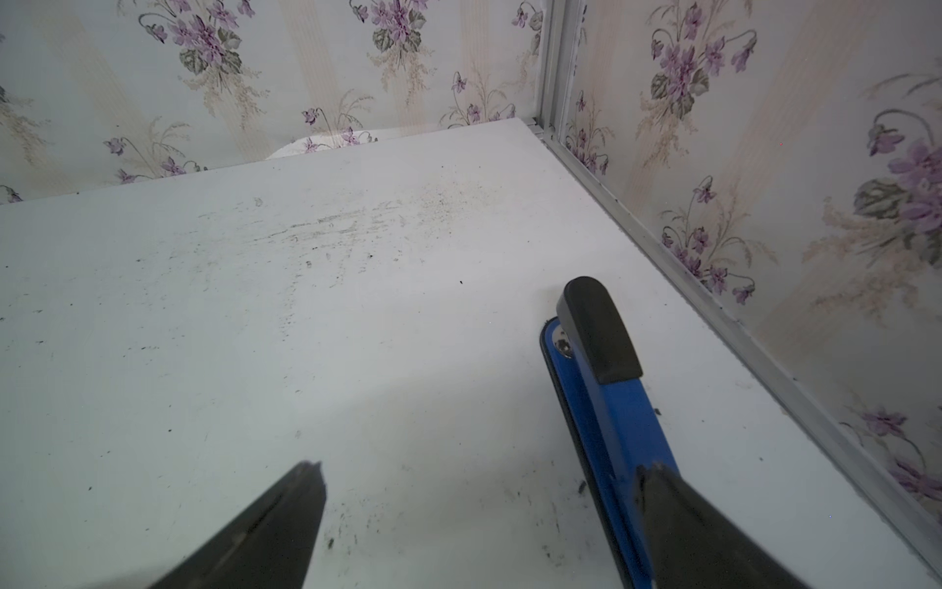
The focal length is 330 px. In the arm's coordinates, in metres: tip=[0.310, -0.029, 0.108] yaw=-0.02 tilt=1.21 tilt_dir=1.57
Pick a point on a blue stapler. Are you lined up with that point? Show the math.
Blue stapler: at (600, 407)
Going straight down, the gripper lands at: (479, 543)
Error right in the image ≈ 0.067 m
Error up in the image ≈ 0.053 m
Image right, in the arm's axes = (cos(yaw), sin(yaw)) = (cos(-0.02), sin(-0.02)) = (1.000, -0.020)
Image up, in the arm's axes = (-sin(yaw), cos(yaw)) = (0.020, 1.000)
Move = error right * image right + error up * image up = 0.067 * (1.000, -0.020) + 0.053 * (0.020, 1.000) = (0.068, 0.052) m
New position = tip + move = (0.310, -0.029) + (0.068, 0.052) = (0.378, 0.023) m
Distance to move = sqrt(0.068^2 + 0.052^2) = 0.086 m
Lined up (within 0.02 m)? 0.086 >= 0.02, so no
